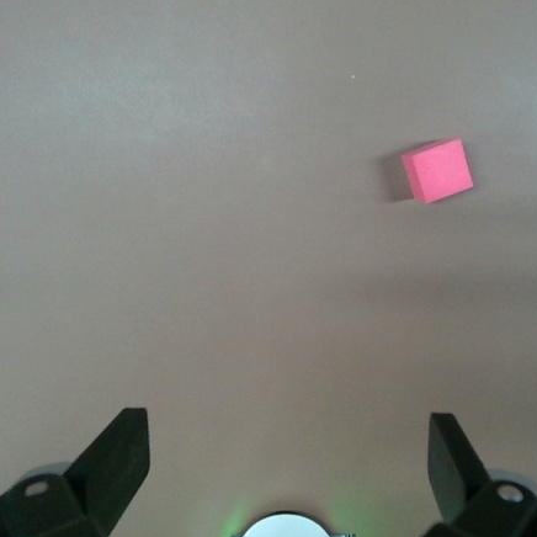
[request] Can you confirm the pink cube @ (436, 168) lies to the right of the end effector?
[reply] yes
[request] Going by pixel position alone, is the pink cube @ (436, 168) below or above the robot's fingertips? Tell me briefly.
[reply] In the photo, the pink cube @ (436, 168) is above the robot's fingertips.
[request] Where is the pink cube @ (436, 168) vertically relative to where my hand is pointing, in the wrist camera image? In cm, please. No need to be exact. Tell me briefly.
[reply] Estimate: 13 cm up.
